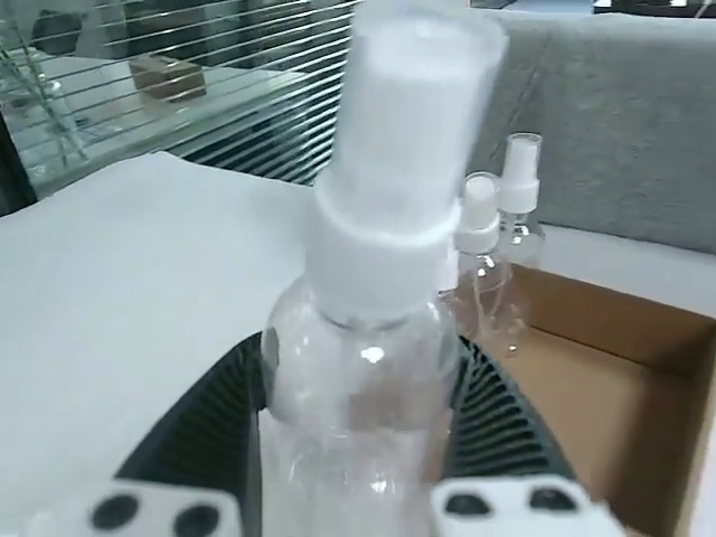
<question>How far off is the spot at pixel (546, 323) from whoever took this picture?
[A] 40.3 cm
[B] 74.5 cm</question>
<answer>A</answer>
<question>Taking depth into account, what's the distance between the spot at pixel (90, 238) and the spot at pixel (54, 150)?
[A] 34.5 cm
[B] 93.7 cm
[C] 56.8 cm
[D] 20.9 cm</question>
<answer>D</answer>
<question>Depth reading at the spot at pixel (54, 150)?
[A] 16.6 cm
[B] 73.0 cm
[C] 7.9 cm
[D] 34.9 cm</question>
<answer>B</answer>
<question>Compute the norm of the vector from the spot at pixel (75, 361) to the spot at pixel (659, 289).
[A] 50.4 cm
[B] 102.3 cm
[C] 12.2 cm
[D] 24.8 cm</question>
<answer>A</answer>
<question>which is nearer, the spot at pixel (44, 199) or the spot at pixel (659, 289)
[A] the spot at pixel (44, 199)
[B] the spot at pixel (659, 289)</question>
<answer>B</answer>
